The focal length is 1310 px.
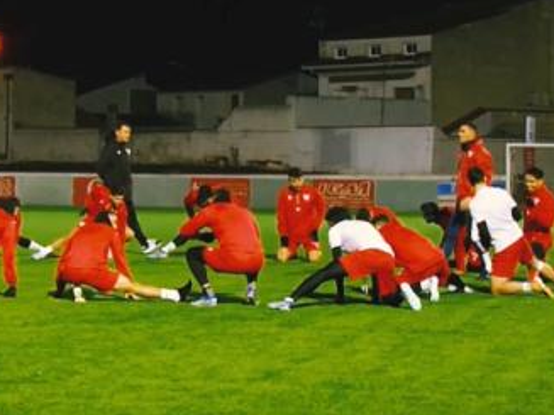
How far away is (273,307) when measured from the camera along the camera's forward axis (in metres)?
14.6

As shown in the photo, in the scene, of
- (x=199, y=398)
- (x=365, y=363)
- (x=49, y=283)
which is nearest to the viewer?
(x=199, y=398)

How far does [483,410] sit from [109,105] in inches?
2751

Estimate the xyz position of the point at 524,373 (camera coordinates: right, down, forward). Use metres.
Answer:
(1.98, 1.33, 10.71)

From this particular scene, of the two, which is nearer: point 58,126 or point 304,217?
point 304,217

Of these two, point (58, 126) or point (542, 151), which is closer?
point (542, 151)

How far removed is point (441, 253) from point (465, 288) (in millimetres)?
1998

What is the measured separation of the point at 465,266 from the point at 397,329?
5.89m

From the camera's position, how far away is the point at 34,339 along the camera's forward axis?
12.2m

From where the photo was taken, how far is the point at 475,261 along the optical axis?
19183 mm

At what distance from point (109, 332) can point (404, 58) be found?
54.8m

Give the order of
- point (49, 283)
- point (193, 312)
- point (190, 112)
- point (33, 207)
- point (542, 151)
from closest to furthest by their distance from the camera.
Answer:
point (193, 312), point (49, 283), point (33, 207), point (542, 151), point (190, 112)

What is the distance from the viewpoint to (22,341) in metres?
12.1

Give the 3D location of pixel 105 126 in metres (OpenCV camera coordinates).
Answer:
(-9.31, -4.42, 71.04)

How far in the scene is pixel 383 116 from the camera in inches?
2459

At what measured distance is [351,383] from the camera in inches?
397

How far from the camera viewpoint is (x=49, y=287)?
1731cm

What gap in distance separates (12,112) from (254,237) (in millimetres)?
52535

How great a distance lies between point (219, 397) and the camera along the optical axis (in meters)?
9.43

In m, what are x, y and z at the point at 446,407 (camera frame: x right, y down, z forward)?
(1.16, 1.37, 9.18)

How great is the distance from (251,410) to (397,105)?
55.0m

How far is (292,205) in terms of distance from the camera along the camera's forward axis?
2216 centimetres

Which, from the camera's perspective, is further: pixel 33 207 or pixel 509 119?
pixel 509 119
